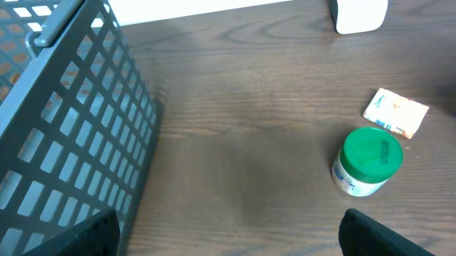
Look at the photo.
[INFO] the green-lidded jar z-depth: 30.3 centimetres.
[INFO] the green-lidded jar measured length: 9.6 centimetres.
